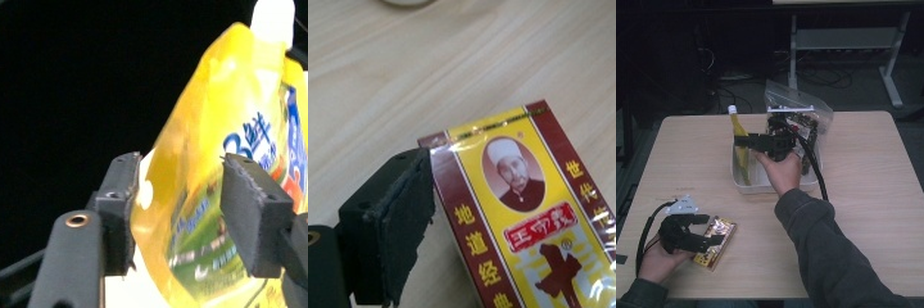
Depth comparison of the half-cropped box at (535, 229) and the surface at (426, 20): the farther is the surface at (426, 20).
The surface at (590, 53) is at a depth of 18.7 centimetres.
The range from the camera to the surface at (529, 196) is 12.1 centimetres.
The range from the camera to the surface at (518, 118) is 13.6 centimetres.
Between the surface at (521, 91) and the surface at (553, 122), the one that lies farther from the camera is the surface at (521, 91).
Measured from the camera, the surface at (566, 199) is 12.0 centimetres away.
